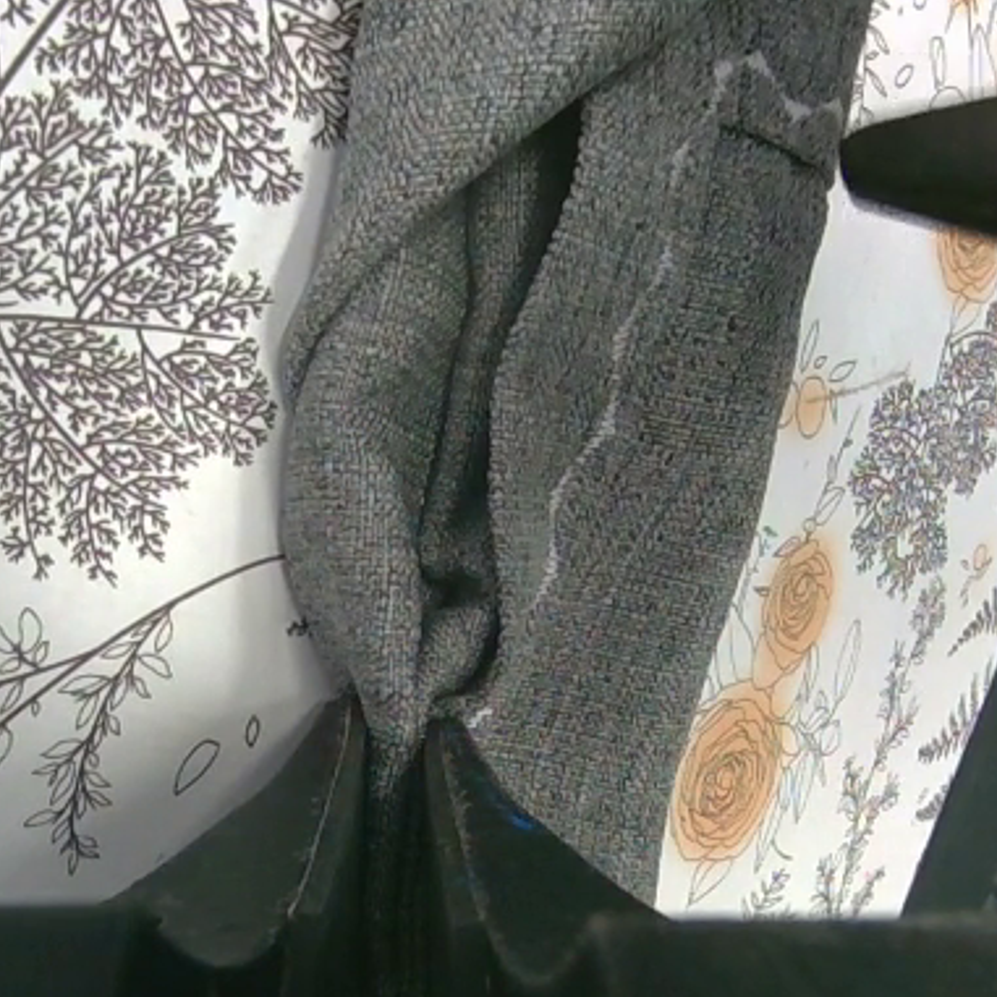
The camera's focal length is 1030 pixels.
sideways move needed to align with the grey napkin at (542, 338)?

1.9 cm right, roughly.

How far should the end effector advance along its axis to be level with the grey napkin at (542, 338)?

Approximately 2.7 cm.

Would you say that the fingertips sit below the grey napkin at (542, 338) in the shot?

Yes.

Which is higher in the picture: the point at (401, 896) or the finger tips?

In the picture, the finger tips appear higher than the point at (401, 896).

